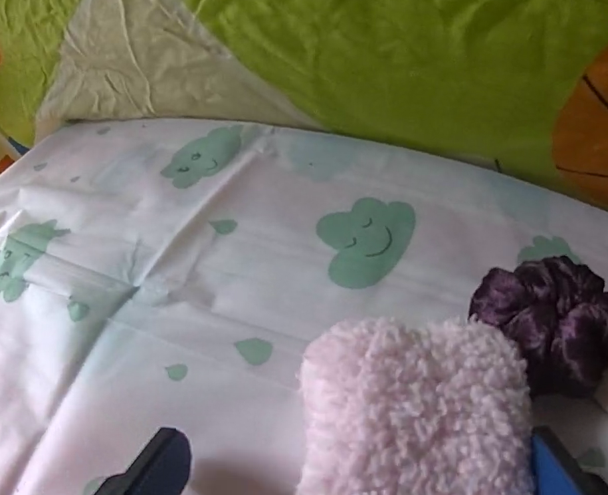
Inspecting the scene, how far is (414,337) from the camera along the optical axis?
106 millimetres

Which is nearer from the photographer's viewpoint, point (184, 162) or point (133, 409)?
point (133, 409)

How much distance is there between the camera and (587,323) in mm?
106

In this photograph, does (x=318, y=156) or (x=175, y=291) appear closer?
(x=175, y=291)

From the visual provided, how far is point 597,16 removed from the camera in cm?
12.3

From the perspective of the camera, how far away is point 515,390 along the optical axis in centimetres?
9.3

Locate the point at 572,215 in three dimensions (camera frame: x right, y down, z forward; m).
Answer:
(0.159, -0.026, 0.206)

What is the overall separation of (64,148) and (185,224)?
0.575 feet

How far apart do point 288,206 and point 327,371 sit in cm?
12.0

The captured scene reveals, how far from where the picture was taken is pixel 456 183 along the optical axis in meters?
0.22

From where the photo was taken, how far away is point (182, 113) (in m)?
0.28

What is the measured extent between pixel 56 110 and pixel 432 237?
0.33 meters

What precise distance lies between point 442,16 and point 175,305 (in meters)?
0.17

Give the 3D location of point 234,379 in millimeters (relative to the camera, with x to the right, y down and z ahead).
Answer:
(-25, 44, 133)

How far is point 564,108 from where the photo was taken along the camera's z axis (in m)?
0.17

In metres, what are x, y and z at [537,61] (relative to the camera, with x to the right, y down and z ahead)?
(0.104, -0.093, 0.154)

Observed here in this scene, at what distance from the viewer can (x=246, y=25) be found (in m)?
0.20

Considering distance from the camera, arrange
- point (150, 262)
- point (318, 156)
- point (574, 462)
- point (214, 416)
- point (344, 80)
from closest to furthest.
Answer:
point (574, 462)
point (214, 416)
point (150, 262)
point (344, 80)
point (318, 156)

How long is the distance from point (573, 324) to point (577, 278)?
0.03 meters

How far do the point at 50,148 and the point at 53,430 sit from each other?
0.26 metres

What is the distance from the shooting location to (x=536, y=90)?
0.544 ft

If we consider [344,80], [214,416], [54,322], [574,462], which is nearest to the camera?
[574,462]

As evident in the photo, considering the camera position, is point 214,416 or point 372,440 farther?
point 214,416
